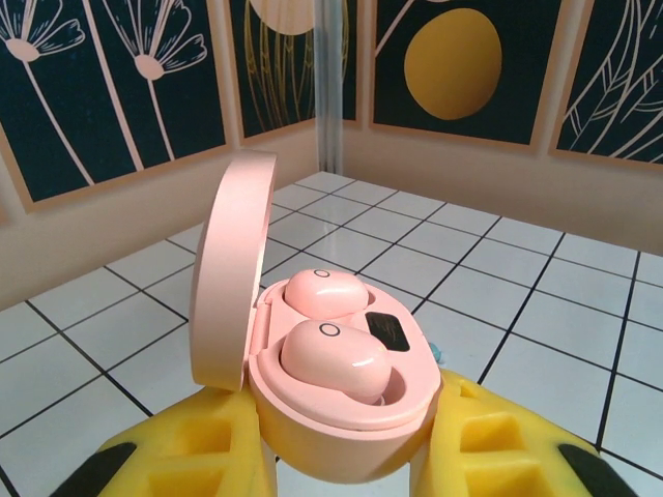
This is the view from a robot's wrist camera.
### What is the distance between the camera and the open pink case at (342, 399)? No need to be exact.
around 7 centimetres

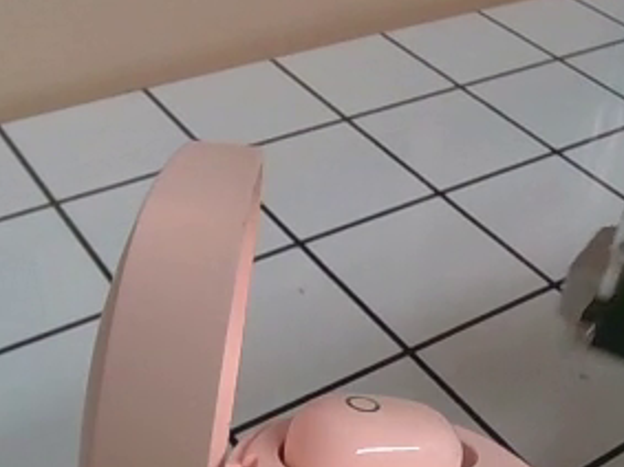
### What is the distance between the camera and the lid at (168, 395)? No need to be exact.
around 7 centimetres

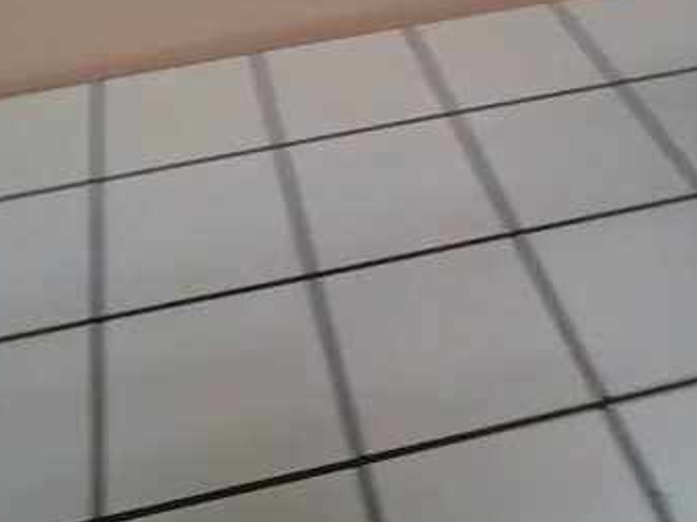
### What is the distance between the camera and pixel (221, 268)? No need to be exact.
around 39 centimetres

